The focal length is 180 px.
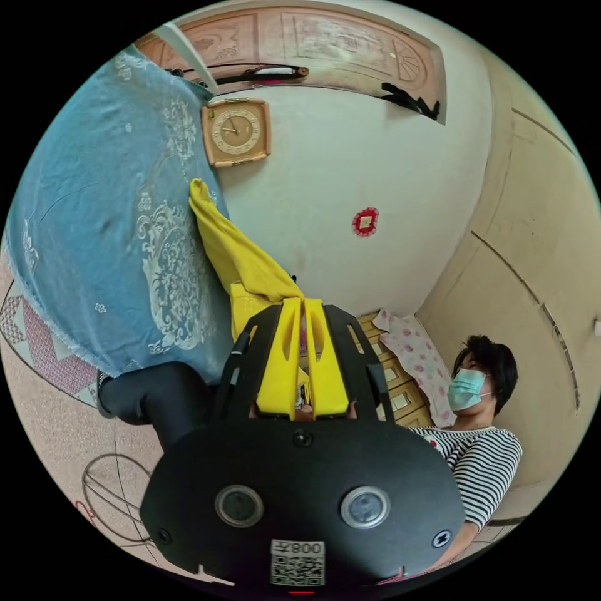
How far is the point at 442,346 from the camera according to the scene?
8.153 ft

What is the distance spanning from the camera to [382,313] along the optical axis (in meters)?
2.577

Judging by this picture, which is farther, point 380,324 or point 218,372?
point 380,324

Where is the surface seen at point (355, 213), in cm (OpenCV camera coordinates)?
(45.4, -78.2, 134.7)

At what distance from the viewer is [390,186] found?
120.0cm

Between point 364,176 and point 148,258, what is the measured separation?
147.1cm

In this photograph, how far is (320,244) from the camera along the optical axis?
4.973 feet

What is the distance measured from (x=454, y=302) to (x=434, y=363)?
106.0 cm

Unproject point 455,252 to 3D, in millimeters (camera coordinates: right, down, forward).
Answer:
(2417, -823, 2068)

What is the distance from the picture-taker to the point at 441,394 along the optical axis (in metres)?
1.713

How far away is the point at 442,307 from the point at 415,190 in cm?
217.2

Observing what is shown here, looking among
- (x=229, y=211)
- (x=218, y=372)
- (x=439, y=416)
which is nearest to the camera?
(x=218, y=372)

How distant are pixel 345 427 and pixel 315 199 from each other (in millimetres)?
1418

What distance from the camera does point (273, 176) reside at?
38.93 inches

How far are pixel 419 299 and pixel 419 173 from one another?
229.0 centimetres

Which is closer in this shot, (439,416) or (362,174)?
(362,174)

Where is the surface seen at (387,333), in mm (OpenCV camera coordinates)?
(1249, 424, 2369)

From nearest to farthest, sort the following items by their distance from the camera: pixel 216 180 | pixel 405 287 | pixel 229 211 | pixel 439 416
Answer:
pixel 216 180, pixel 229 211, pixel 439 416, pixel 405 287

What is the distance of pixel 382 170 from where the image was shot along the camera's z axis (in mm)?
1083

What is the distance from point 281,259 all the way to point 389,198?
44.33 inches

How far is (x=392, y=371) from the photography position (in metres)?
2.087

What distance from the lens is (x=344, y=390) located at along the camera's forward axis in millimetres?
66

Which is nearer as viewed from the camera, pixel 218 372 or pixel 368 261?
pixel 218 372
